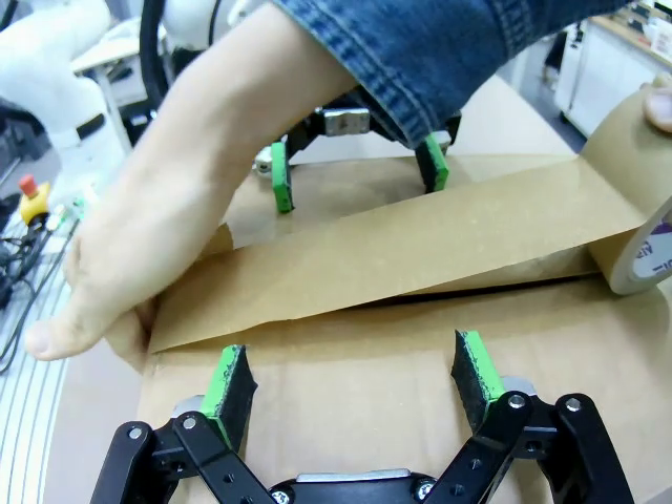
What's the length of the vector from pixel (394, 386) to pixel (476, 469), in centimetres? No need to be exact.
8 cm
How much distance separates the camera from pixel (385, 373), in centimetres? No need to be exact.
16 cm
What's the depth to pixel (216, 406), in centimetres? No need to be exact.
10 cm
